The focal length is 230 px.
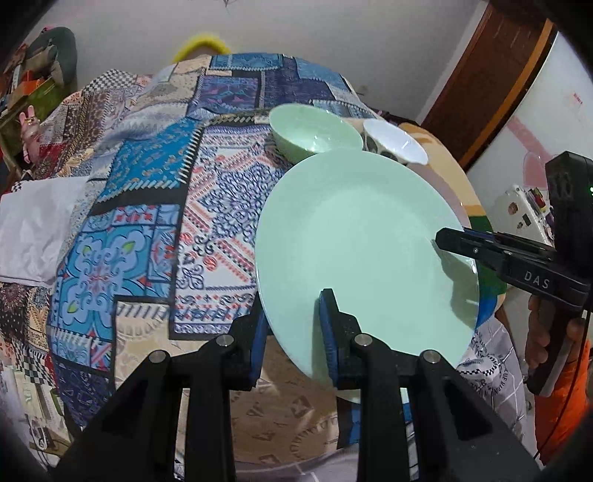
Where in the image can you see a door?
(489, 78)

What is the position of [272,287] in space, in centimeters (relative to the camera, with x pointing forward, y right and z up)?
(11.5, -1.2, -2.5)

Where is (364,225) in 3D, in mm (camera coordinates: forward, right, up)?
(163, 50, 10)

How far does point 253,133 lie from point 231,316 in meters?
0.283

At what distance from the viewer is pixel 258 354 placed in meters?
0.080

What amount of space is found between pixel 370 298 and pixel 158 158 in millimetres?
326

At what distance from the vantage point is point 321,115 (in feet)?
1.137

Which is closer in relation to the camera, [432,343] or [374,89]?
[432,343]

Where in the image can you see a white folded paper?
[33,225]

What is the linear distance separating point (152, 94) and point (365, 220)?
694 mm

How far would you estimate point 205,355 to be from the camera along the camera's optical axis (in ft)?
0.223

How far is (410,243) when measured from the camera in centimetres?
16.4

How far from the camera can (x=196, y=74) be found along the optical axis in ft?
1.767

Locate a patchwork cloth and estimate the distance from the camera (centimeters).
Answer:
(148, 207), 23.2 centimeters

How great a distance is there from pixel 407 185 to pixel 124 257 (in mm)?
293

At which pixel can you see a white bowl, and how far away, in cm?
[392,144], 42.0 cm

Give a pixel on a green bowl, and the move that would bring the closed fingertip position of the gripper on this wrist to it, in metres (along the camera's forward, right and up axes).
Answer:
[315,134], offset (0.225, 0.030, 0.213)

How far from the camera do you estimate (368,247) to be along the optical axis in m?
0.156

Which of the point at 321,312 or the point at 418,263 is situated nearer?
the point at 321,312

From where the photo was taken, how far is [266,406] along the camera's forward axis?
155mm

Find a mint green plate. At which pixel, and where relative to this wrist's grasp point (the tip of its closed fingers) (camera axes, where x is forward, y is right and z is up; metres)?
[355,244], offset (0.024, 0.041, 0.032)

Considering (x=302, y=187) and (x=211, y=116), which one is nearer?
(x=302, y=187)

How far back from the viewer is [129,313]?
170 millimetres
